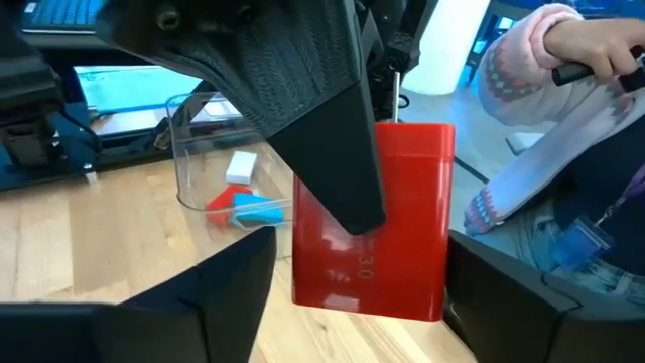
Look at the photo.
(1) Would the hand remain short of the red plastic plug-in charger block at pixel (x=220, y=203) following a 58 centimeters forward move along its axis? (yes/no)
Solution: no
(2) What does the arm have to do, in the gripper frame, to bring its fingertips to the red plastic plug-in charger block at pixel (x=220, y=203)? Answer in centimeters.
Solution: left: 14.9 centimeters, then down: 11.3 centimeters, then forward: 29.6 centimeters
